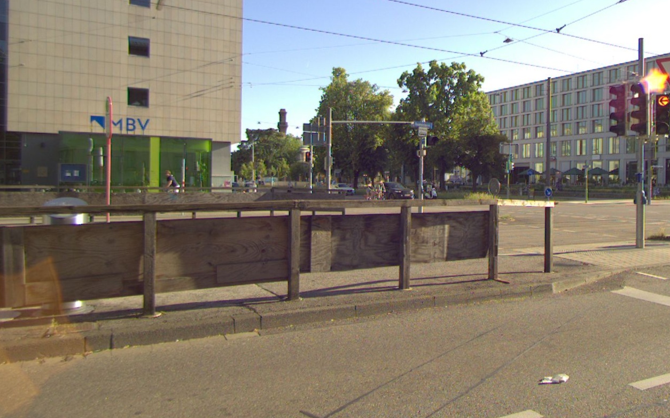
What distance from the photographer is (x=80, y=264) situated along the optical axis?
16.9 feet

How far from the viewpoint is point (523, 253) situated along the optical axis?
9498 mm

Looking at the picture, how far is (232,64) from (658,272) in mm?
36073

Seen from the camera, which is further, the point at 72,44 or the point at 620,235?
the point at 72,44

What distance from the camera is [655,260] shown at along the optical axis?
8.83 meters

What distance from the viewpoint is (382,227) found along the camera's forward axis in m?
6.34

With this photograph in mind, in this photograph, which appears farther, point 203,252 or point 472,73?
point 472,73

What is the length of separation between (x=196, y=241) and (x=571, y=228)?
12981 millimetres

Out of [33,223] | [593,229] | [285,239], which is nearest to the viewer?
[33,223]

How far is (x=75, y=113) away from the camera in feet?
118

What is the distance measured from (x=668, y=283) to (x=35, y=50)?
37829mm

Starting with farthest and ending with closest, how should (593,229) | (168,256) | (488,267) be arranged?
1. (593,229)
2. (488,267)
3. (168,256)

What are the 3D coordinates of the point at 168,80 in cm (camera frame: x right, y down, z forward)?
(-1146, -868, 3801)

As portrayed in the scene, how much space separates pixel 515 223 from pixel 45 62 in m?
31.7

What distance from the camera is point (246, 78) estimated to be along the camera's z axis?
38.1 meters

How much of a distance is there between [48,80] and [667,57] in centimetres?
3576

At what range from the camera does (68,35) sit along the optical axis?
117 ft

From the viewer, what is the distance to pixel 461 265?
318 inches

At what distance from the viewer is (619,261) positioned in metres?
8.65

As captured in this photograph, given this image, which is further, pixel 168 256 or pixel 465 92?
pixel 465 92

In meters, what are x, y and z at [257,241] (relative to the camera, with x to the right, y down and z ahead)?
(-0.80, 0.32, 5.76)

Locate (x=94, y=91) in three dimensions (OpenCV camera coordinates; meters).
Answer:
(-15.56, -7.45, 36.36)

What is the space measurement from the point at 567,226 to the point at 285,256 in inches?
491
